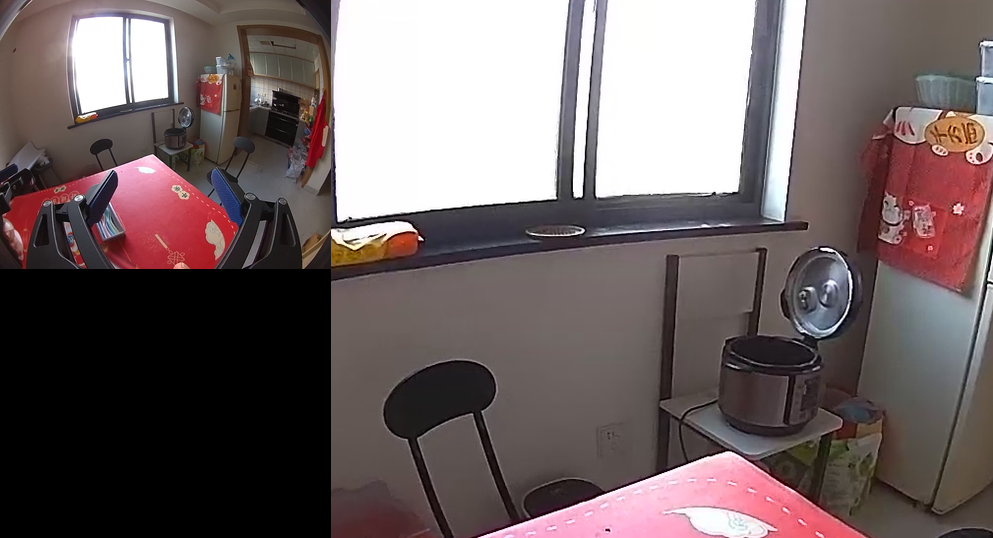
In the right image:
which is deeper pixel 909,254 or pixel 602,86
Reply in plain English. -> Farther: pixel 909,254
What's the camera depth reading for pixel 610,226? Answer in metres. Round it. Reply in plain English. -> Depth: 1.7 m.
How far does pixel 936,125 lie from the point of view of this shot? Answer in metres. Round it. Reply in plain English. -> Looks like 1.8 m.
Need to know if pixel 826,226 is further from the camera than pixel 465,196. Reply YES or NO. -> YES.
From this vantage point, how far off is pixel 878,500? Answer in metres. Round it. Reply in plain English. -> Estimated at 2.0 m.
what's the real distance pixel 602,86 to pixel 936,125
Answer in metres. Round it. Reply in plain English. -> Roughly 1.1 m in a straight line.
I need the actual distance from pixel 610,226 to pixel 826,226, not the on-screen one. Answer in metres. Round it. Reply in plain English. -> 0.8 m or so.
